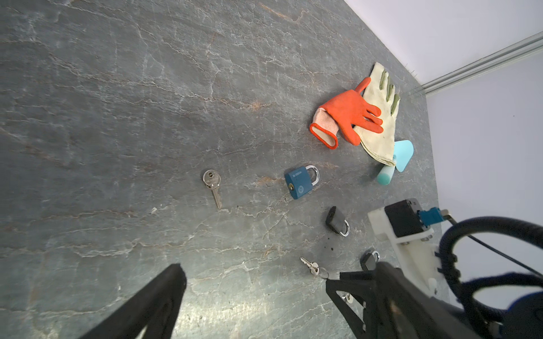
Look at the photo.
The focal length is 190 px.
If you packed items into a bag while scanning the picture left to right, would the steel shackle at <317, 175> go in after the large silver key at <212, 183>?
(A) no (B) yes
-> (B) yes
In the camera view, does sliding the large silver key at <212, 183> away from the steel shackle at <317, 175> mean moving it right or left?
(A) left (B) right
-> (A) left
